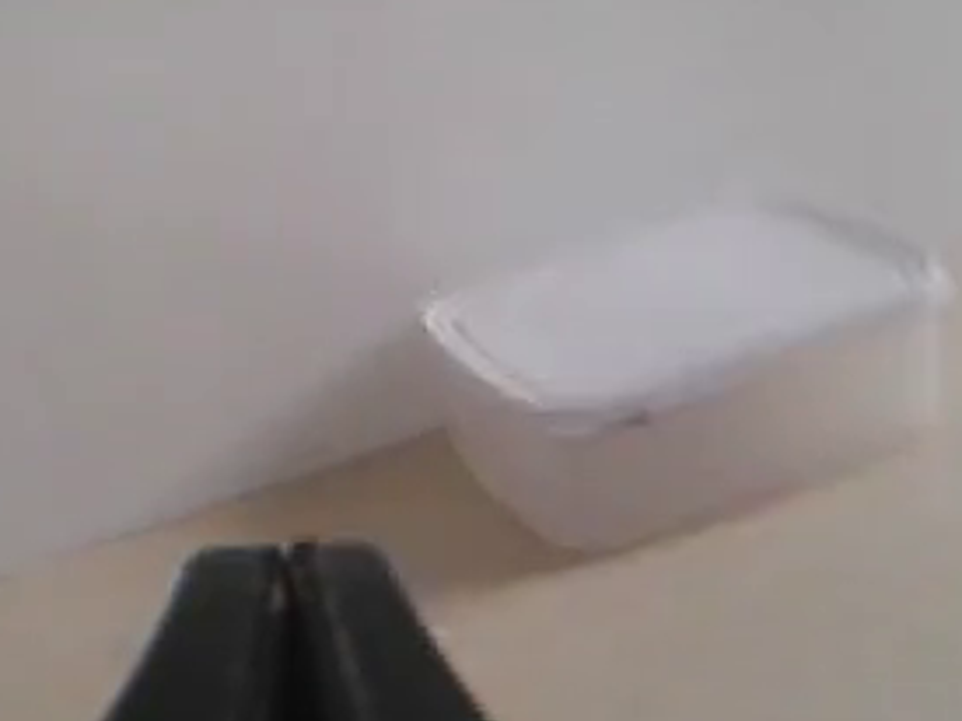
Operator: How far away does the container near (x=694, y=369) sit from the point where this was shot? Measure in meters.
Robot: 0.627 meters from the camera.
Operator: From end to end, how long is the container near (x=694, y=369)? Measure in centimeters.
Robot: It's 20.2 centimeters long.
